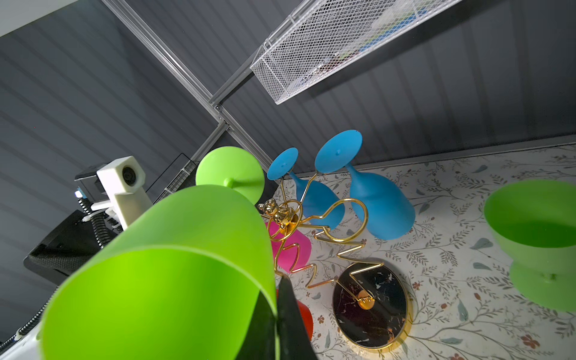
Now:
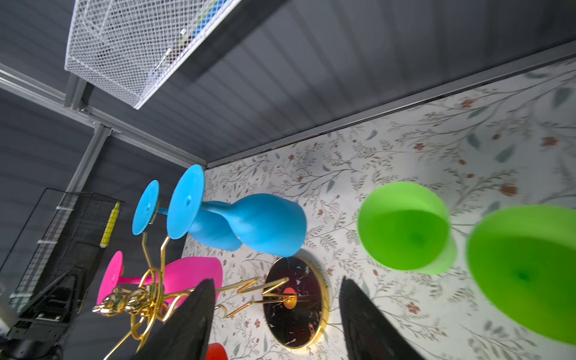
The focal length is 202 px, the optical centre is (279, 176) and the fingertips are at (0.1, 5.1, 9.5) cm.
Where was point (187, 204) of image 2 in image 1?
[336, 155]
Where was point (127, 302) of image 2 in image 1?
[278, 211]
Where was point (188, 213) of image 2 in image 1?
[337, 161]
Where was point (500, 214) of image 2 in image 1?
out of view
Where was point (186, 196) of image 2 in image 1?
[335, 149]
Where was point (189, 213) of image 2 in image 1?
[341, 158]
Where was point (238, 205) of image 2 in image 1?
[366, 176]
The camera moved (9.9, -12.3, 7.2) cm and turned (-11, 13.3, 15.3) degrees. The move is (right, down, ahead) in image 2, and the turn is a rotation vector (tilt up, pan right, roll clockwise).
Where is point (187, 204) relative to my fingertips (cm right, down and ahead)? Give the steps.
Same point in image 1: (336, 155)
Lens distortion: small
With the camera's turn undone = (336, 155) rotated by (11, -13.3, -15.3) degrees = (277, 108)
Parallax in y = 108 - 204 = -96 px
Pixels from centre = 108 - 176 = -68 px
Depth = (focal length * move down - pixels from centre * move ahead) / parallax = (202 * (-12.3) - (-68) * 7.2) / (-96) = (-2484.6 - (-489.6)) / (-96) = -1995 / (-96) = 20.8 cm
Right of the camera ≈ -9.4 cm
Down from the camera ≈ 2.6 cm
Offset = (right, down, depth) - fingertips = (-9.4, 2.6, 20.8) - (0.1, 5.1, 9.5) = (-9.5, -2.5, 11.3) cm
Is that point where the fingertips would close? no
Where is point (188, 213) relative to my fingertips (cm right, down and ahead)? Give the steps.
Same point in image 1: (337, 161)
Lens distortion: small
With the camera's turn undone = (337, 161) rotated by (11, -13.3, -15.3) degrees = (279, 114)
Parallax in y = 114 - 213 = -99 px
Pixels from centre = 114 - 176 = -62 px
Depth = (focal length * move down - pixels from centre * move ahead) / parallax = (202 * (-12.3) - (-62) * 7.2) / (-99) = (-2484.6 - (-446.4)) / (-99) = -2038.2 / (-99) = 20.6 cm
Right of the camera ≈ -9.2 cm
Down from the camera ≈ 3.5 cm
Offset = (right, down, depth) - fingertips = (-9.2, 3.5, 20.6) - (0.1, 5.1, 9.5) = (-9.3, -1.6, 11.1) cm
Is that point where the fingertips would close? no
